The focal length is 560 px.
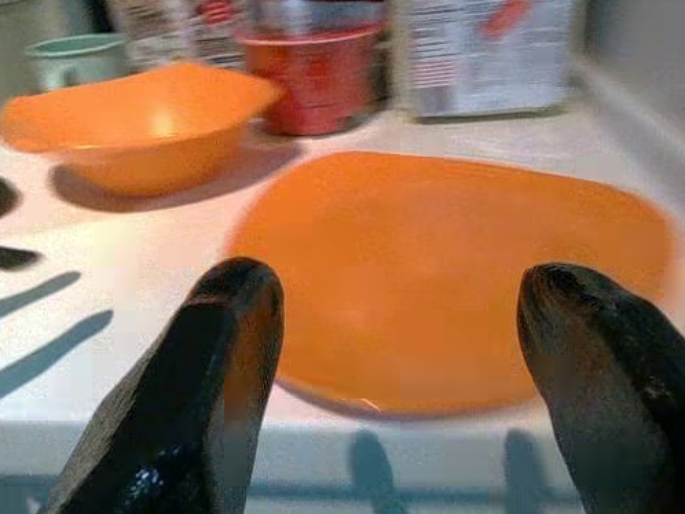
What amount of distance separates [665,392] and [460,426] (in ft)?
0.51

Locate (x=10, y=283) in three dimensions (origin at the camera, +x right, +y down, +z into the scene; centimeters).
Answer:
(-18.5, 1.5, 31.3)

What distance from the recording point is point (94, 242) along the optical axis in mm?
346

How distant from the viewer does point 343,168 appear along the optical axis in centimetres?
38.3

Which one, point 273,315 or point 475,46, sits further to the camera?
point 475,46

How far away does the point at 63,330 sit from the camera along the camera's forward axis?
0.27 m

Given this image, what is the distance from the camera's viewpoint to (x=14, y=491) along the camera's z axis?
0.837 ft

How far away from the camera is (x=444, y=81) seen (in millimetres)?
468

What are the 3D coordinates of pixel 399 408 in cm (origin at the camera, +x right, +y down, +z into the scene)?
(2.1, 5.7, 20.9)

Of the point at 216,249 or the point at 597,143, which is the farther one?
the point at 597,143

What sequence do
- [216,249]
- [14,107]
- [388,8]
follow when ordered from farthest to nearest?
1. [388,8]
2. [14,107]
3. [216,249]

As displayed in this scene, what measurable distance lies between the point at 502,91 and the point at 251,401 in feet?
1.47

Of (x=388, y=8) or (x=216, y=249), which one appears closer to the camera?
(x=216, y=249)

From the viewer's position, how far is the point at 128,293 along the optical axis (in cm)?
29.8

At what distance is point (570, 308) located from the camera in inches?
3.24

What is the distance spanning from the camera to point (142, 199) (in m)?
0.40

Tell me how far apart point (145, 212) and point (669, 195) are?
1.099 feet

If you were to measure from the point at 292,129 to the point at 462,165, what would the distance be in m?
0.17

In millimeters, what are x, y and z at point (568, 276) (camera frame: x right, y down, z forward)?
(37, 3, 90)

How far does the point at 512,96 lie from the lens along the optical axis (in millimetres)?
469

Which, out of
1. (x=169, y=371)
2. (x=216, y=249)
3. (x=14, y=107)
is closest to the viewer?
(x=169, y=371)

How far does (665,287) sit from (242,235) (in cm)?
21.7

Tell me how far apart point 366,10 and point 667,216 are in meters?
0.34
